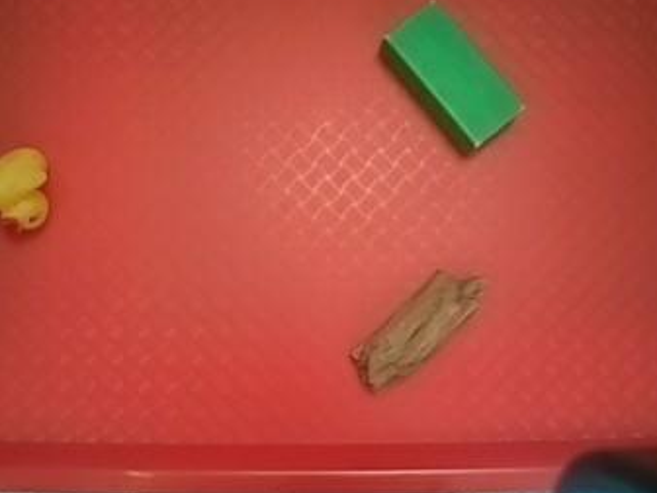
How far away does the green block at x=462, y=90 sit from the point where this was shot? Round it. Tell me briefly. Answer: The z-distance from the camera to the green block at x=462, y=90 is 0.29 m.
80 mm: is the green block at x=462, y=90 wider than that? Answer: No
